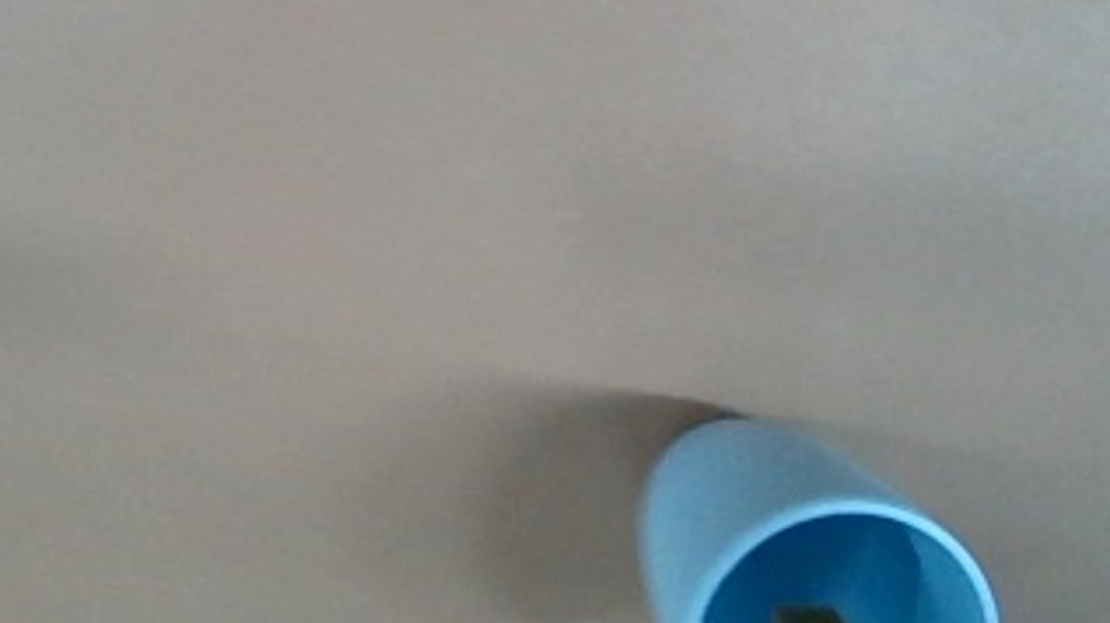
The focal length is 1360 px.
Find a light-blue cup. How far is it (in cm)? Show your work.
Position in the image: (765, 523)
Opposite edges: (657, 618), (979, 567)
Apparent size = √((979 − 657)² + (618 − 567)²) = 326 px
True size ≈ 7.4 cm
Distance from the camera = focal length × true size / apparent size = 1360 × 7.4 / 326 = 30.9 cm
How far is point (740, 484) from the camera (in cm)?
34.5
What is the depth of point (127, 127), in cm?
39.2
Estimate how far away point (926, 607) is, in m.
0.343
